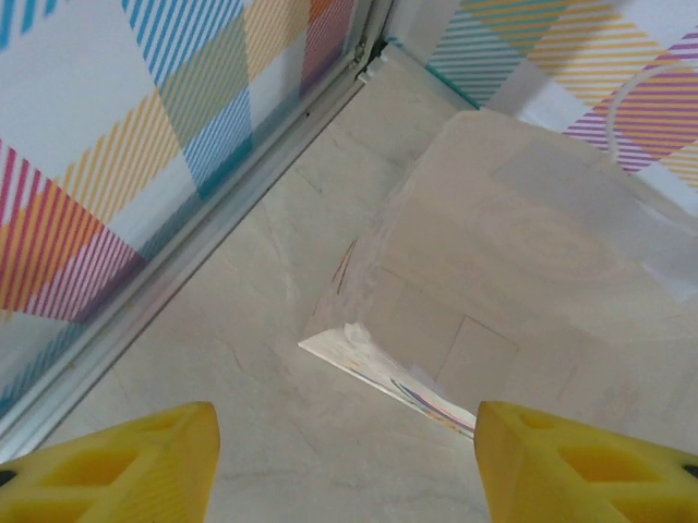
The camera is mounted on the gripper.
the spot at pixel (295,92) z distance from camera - 49 cm
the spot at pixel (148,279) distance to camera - 43 cm
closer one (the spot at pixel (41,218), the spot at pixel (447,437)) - The spot at pixel (41,218)
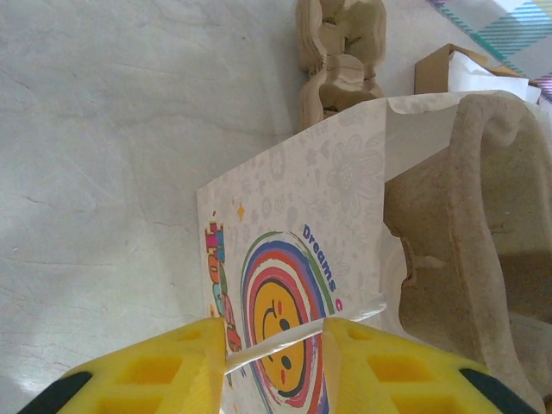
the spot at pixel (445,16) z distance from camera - 58 cm
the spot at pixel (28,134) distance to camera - 30 cm
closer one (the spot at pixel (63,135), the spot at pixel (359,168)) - The spot at pixel (359,168)
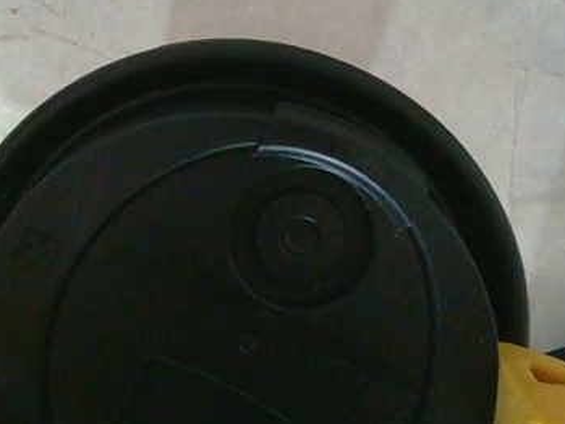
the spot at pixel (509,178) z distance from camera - 20 cm
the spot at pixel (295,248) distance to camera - 8 cm
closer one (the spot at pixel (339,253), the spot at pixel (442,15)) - The spot at pixel (339,253)
